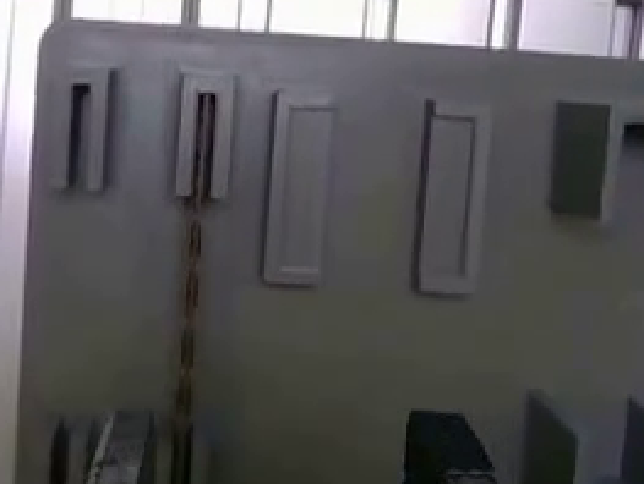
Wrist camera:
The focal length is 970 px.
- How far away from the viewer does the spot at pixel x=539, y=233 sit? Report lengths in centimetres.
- 31.2cm
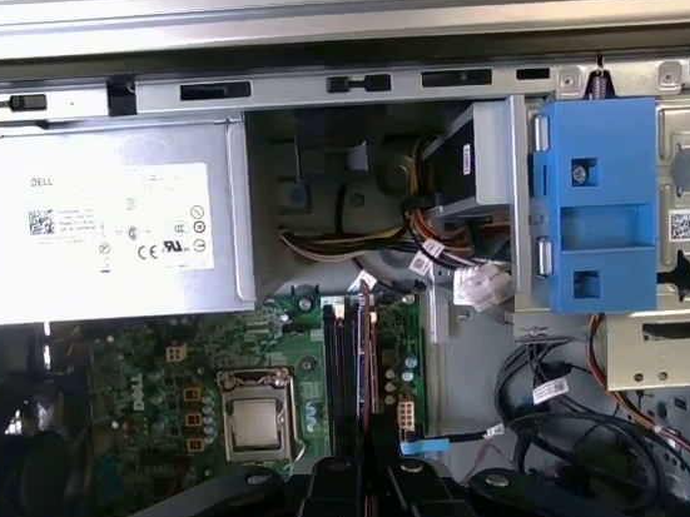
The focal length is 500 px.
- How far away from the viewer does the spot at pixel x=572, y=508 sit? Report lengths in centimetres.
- 9.4cm
